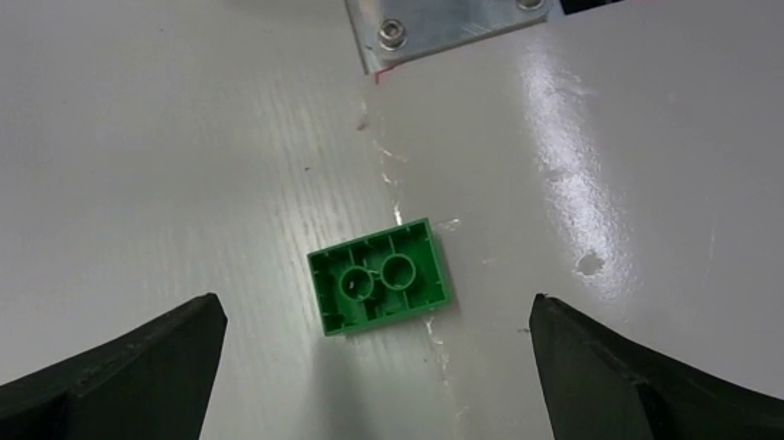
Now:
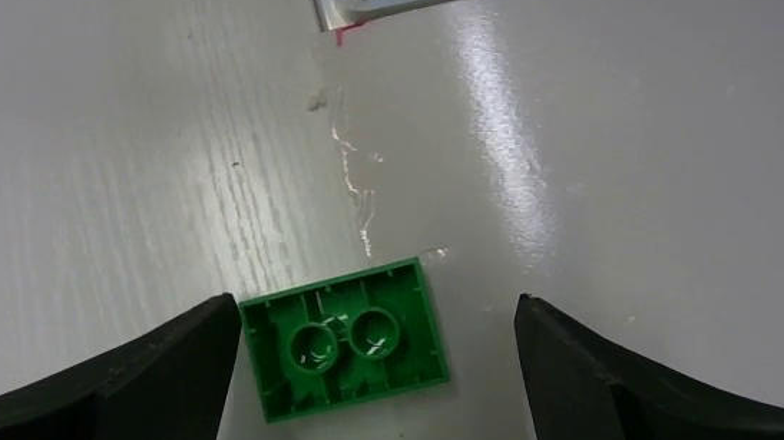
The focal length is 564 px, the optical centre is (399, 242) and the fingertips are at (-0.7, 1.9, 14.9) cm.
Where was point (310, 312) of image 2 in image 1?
[355, 260]
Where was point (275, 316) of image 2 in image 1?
[332, 265]
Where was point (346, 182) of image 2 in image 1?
[382, 176]
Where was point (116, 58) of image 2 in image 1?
[227, 102]
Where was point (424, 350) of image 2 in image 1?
[432, 281]
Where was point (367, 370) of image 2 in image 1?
[394, 298]
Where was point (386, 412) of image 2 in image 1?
[408, 325]
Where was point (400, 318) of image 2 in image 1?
[416, 261]
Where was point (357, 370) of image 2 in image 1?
[388, 299]
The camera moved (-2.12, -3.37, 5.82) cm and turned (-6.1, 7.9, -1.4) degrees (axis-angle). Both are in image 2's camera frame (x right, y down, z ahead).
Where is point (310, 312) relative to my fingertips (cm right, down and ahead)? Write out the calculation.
Same point in image 1: (355, 260)
Lens distortion: small
Corrected for the turn = (355, 260) rotated by (6.1, -7.9, 1.4) degrees = (275, 197)
Disparity in y = 197 - 312 = -115 px
Pixels from centre = 197 - 242 = -45 px
Depth = (focal length * move down - pixels from centre * move ahead) / disparity = (564 * (-3.37) - (-45) * 5.82) / (-115) = (-1900.68 - (-261.9)) / (-115) = -1638.78 / (-115) = 14.3 cm
Right of the camera = (x - centre x) * depth / focal length = (310 - 399) * 14.3 / 564 = -2.3 cm
Down from the camera = (y - centre y) * depth / focal length = (312 - 242) * 14.3 / 564 = 1.8 cm
From the fingertips = (right, down, depth) - fingertips = (-2.3, 1.8, 14.3) - (-0.7, 1.9, 14.9) = (-1.6, -0.1, -0.6) cm
Between the fingers? yes
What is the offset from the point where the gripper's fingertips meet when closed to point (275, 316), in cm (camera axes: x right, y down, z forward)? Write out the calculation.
Same point in image 1: (332, 265)
Lens distortion: small
Corrected for the turn = (332, 265) rotated by (6.1, -7.9, 1.4) degrees = (251, 202)
Disparity in y = 202 - 316 = -114 px
Pixels from centre = 202 - 242 = -40 px
Depth = (focal length * move down - pixels from centre * move ahead) / disparity = (564 * (-3.37) - (-40) * 5.82) / (-114) = (-1900.68 - (-232.8)) / (-114) = -1667.88 / (-114) = 14.6 cm
Right of the camera = (x - centre x) * depth / focal length = (275 - 399) * 14.6 / 564 = -3.2 cm
Down from the camera = (y - centre y) * depth / focal length = (316 - 242) * 14.6 / 564 = 1.9 cm
From the fingertips = (right, down, depth) - fingertips = (-3.2, 1.9, 14.6) - (-0.7, 1.9, 14.9) = (-2.5, 0.0, -0.3) cm
Between the fingers? maybe
